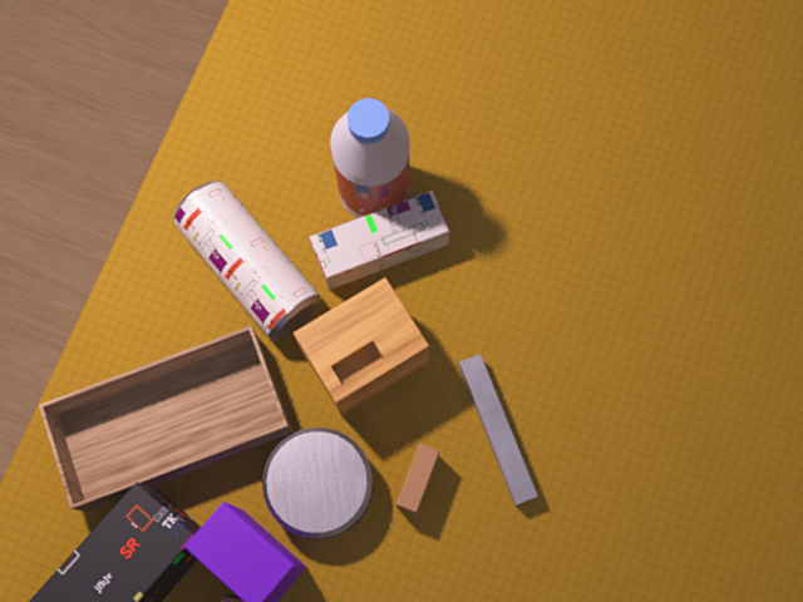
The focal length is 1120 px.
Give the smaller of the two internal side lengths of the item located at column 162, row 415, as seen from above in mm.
approx. 80 millimetres

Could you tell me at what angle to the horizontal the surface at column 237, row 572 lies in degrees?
approx. 0 deg

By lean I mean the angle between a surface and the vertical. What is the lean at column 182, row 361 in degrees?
approx. 2 deg

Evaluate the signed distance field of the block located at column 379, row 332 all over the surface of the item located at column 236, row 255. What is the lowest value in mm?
approx. 15 millimetres

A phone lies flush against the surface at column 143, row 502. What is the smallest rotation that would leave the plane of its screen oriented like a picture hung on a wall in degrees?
approx. 89 deg

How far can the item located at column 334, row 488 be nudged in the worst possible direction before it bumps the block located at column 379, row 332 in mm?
approx. 16 millimetres

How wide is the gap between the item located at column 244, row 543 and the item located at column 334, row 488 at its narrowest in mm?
approx. 12 millimetres

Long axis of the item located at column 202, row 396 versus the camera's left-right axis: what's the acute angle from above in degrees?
approx. 21 deg

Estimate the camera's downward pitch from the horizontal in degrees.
approx. 76 deg

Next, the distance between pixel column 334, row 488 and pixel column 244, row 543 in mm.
approx. 97 millimetres

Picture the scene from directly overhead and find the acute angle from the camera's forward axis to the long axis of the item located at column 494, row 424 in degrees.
approx. 19 deg

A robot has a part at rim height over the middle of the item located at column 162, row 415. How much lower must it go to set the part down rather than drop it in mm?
approx. 39 millimetres

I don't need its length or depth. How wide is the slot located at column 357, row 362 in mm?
approx. 17 millimetres

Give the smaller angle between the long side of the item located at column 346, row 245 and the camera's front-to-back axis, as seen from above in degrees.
approx. 70 deg

